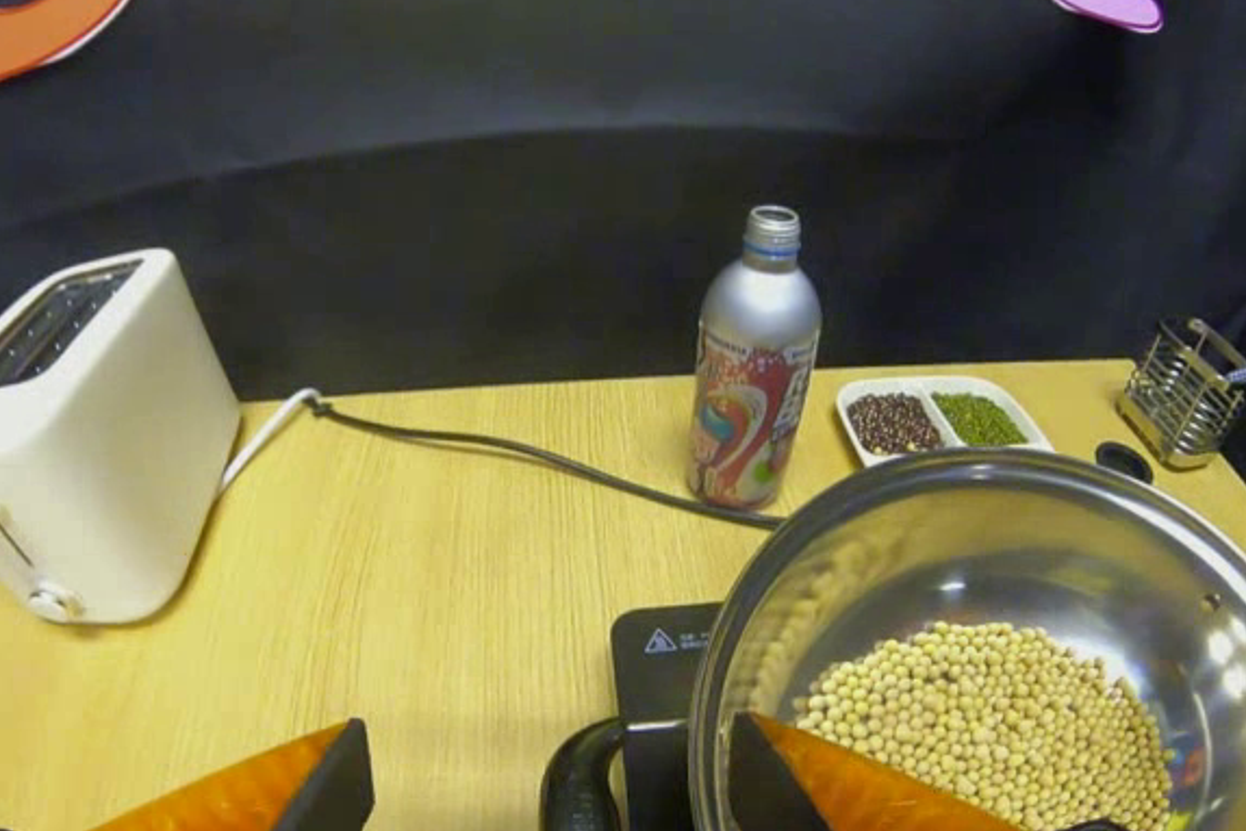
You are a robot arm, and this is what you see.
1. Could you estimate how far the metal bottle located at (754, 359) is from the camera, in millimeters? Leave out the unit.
309
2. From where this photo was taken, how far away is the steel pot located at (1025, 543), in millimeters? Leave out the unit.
239
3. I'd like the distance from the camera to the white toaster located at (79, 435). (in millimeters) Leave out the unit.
268
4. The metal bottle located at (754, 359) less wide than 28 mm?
nope
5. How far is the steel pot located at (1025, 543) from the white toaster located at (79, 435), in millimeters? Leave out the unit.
421
